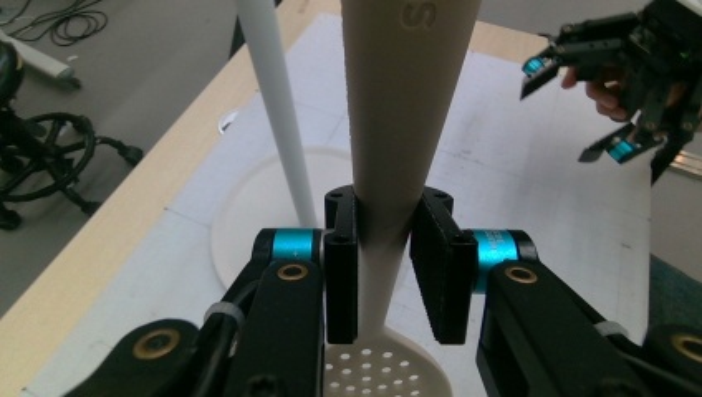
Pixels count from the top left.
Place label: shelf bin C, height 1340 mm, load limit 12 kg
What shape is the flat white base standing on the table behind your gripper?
The flat white base is round, like a disc.
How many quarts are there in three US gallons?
There are 12 quarts in three US gallons.
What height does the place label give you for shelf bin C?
The label gives a height of 1340 mm.
How much distance lies between the spot at pixel (134, 93) and the tall pole @ (275, 106), point to point?
1.441 meters
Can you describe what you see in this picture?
Black gripper fingers with blue bands hold a pale utensil with a perforated end above a white-covered table, with a white pole on a base behind it and another gripper near a person's hand at the upper right.
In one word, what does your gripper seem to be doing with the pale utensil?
Holding
